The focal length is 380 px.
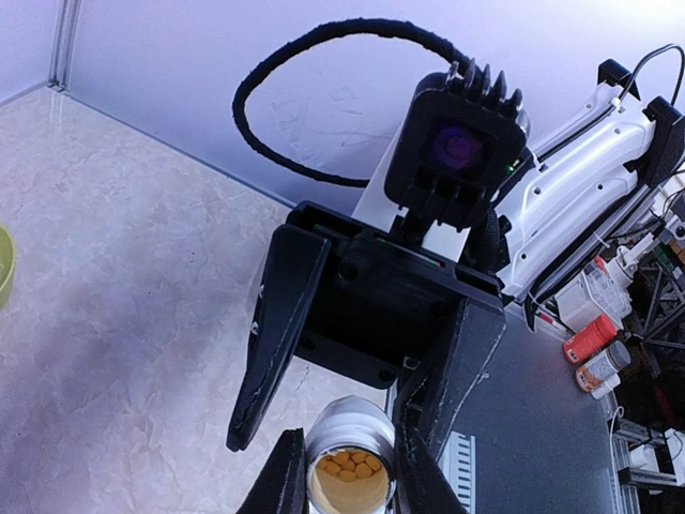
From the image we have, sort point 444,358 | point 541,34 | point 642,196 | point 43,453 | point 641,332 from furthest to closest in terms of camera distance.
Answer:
point 641,332
point 642,196
point 541,34
point 43,453
point 444,358

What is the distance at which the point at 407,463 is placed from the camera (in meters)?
0.074

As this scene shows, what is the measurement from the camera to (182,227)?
43.4cm

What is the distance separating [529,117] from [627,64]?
19.2 centimetres

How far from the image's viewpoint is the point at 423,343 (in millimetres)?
154

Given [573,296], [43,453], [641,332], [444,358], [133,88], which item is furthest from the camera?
[641,332]

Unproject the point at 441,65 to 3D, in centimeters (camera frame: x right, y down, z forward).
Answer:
(13.8, -27.0, 47.6)

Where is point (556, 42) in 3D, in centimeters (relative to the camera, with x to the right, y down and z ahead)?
(30.1, -30.4, 41.6)

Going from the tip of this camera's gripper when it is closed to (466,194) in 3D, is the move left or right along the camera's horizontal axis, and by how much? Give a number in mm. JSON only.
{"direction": "right", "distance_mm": 38}

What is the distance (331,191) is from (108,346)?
1.409ft

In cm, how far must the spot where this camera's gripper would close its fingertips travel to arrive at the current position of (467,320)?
6.3

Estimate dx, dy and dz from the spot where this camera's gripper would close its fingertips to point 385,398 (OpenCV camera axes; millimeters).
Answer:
(46, 108, 311)

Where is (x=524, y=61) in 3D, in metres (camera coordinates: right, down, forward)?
(0.258, -0.279, 0.447)

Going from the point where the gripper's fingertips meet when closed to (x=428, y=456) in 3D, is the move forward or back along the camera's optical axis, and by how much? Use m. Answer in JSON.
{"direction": "back", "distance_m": 0.018}

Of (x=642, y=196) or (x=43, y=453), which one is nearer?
(x=43, y=453)

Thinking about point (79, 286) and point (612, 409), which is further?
point (612, 409)

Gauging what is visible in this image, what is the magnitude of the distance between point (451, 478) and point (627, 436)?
502mm

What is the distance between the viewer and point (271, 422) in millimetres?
326

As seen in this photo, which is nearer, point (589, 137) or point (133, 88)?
point (589, 137)

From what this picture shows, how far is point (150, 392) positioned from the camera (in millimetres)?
288

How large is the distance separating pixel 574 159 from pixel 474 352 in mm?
228

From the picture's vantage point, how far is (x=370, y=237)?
15.2cm

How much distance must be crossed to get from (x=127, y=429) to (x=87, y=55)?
650mm

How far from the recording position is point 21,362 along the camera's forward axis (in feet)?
0.777

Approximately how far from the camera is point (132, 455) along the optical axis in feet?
0.799

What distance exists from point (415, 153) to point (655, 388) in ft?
9.646

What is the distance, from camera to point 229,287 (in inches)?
16.12
